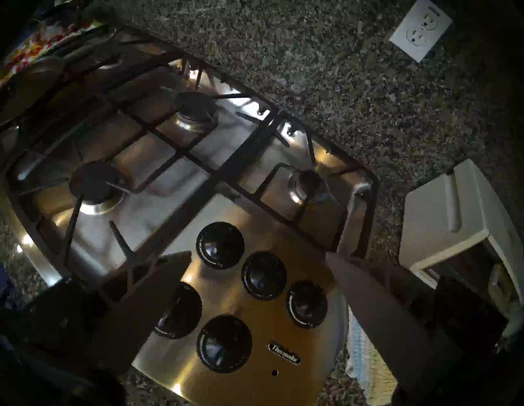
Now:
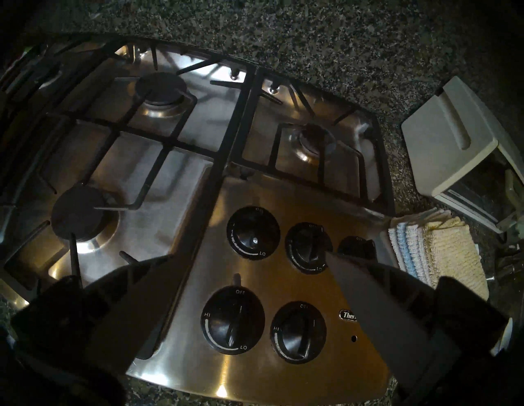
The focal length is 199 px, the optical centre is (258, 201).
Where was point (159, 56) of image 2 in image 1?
[204, 78]
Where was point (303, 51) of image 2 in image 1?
[326, 106]
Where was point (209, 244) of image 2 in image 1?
[180, 241]
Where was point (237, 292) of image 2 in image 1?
[186, 288]
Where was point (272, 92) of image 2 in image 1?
[288, 134]
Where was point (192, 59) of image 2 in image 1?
[231, 88]
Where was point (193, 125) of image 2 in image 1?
[211, 144]
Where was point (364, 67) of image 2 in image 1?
[379, 132]
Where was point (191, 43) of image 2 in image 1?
[235, 74]
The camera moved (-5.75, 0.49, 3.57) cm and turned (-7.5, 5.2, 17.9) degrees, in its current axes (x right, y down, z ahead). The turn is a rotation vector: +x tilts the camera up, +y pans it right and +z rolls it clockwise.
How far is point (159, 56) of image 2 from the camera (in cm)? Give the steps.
Match in image 1: (204, 78)
Lens distortion: too large to triangulate
Depth by eye: about 34.6 cm
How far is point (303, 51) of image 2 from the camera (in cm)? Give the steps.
Match in image 1: (326, 106)
Lens distortion: too large to triangulate
Depth by eye: about 37.6 cm
